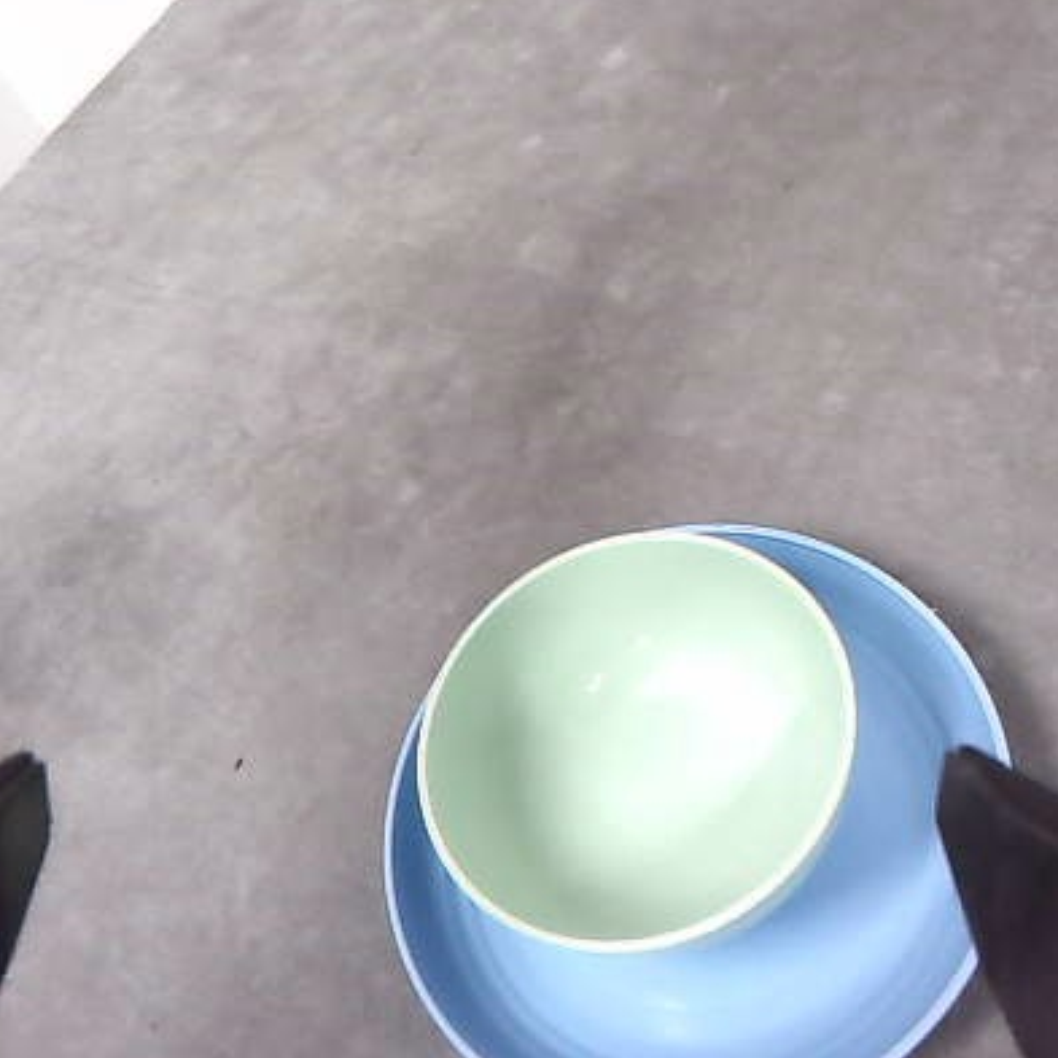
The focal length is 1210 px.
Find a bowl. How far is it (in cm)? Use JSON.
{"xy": [636, 741], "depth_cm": 41.9}
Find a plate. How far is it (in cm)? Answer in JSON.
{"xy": [730, 1037], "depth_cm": 35.5}
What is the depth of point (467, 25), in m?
0.75
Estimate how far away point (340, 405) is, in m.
0.59
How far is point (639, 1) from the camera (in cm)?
69.0
